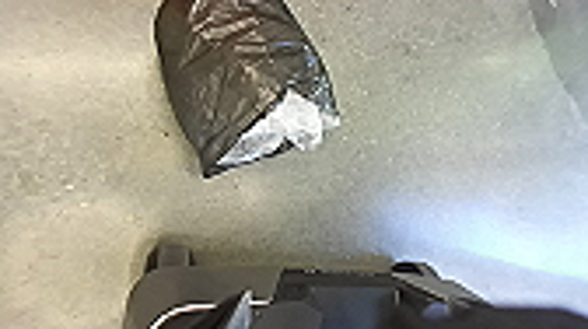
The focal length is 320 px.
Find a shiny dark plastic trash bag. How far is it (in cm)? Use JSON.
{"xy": [246, 82], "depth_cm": 47.3}
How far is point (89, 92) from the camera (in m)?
0.59
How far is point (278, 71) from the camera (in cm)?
48.9
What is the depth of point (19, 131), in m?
0.55
